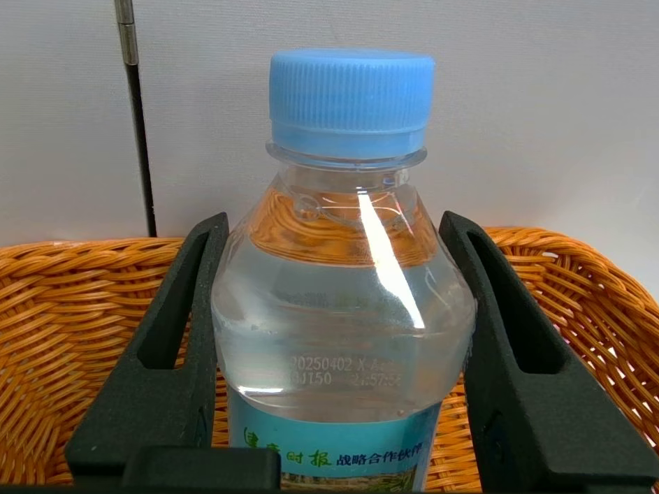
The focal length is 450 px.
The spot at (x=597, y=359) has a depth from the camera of 22 centimeters.
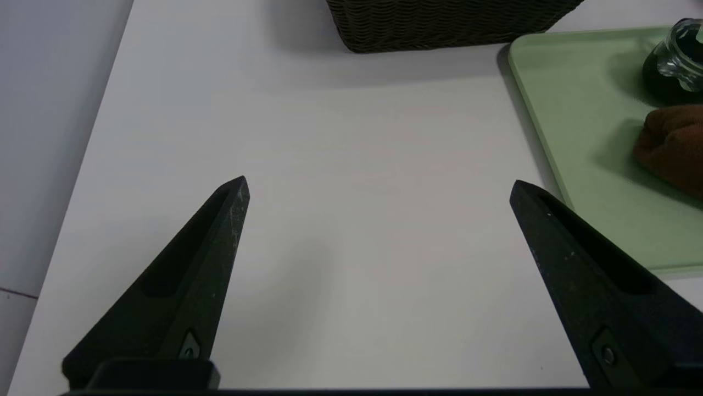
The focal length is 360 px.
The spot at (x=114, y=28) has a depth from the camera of 41 centimeters.
